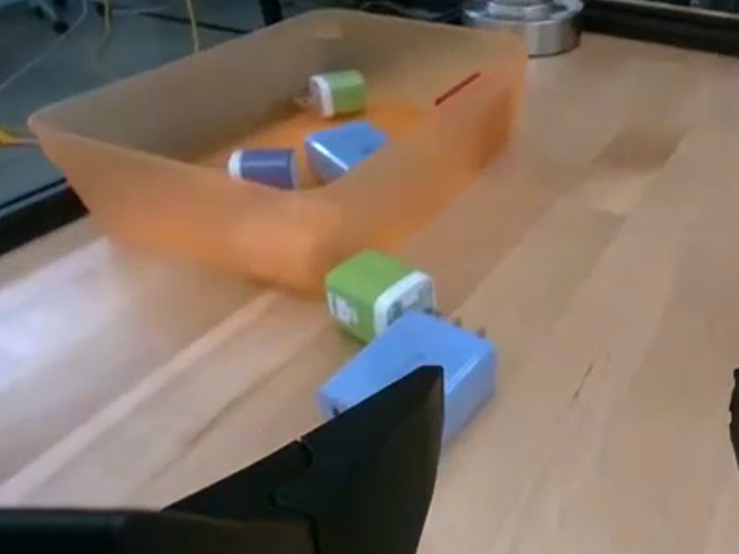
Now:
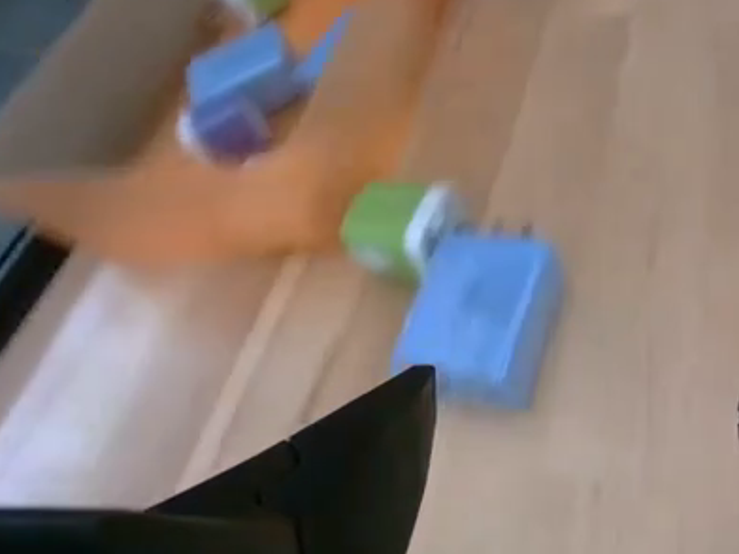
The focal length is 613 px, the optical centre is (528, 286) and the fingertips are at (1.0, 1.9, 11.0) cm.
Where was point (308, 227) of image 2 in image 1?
[300, 264]
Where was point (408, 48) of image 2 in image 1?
[443, 173]
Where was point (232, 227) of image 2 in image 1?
[235, 242]
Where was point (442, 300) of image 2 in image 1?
[381, 360]
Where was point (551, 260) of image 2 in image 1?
[491, 358]
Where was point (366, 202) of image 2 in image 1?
[359, 260]
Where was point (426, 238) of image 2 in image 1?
[394, 307]
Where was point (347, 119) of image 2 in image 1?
[369, 197]
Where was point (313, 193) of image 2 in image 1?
[317, 241]
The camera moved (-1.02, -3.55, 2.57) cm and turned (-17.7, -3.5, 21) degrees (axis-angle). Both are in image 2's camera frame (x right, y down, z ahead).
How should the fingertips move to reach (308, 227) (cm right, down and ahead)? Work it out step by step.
In image 1: (300, 264)
Lens distortion: small
With the camera's turn undone = (300, 264) rotated by (17.7, 3.5, -21) degrees = (306, 154)
Shift in y = 154 - 227 = -73 px
Pixels from centre = 154 - 286 = -132 px
Depth = (focal length * move down - pixels from centre * move ahead) / shift = (613 * (-3.55) - (-132) * 2.57) / (-73) = (-2176.15 - (-339.24)) / (-73) = -1836.91 / (-73) = 25.2 cm
Right of the camera = (x - centre x) * depth / focal length = (308 - 528) * 25.2 / 613 = -9.0 cm
Down from the camera = (y - centre y) * depth / focal length = (227 - 286) * 25.2 / 613 = -2.4 cm
From the fingertips = (right, down, depth) - fingertips = (-9.0, -2.4, 25.2) - (1.0, 1.9, 11.0) = (-10.0, -4.3, 14.2) cm
Is that point where the fingertips would close? no
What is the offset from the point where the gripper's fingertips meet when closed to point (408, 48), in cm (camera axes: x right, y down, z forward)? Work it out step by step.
In image 1: (443, 173)
Lens distortion: small
With the camera's turn undone = (443, 173) rotated by (17.7, 3.5, -21) degrees = (399, 2)
Shift in y = 2 - 48 = -46 px
Pixels from centre = 2 - 286 = -284 px
Depth = (focal length * move down - pixels from centre * move ahead) / shift = (613 * (-3.55) - (-284) * 2.57) / (-46) = (-2176.15 - (-729.88)) / (-46) = -1446.27 / (-46) = 31.4 cm
Right of the camera = (x - centre x) * depth / focal length = (408 - 528) * 31.4 / 613 = -6.1 cm
Down from the camera = (y - centre y) * depth / focal length = (48 - 286) * 31.4 / 613 = -12.2 cm
From the fingertips = (right, down, depth) - fingertips = (-6.1, -12.2, 31.4) - (1.0, 1.9, 11.0) = (-7.1, -14.1, 20.4) cm
Is that point where the fingertips would close? no
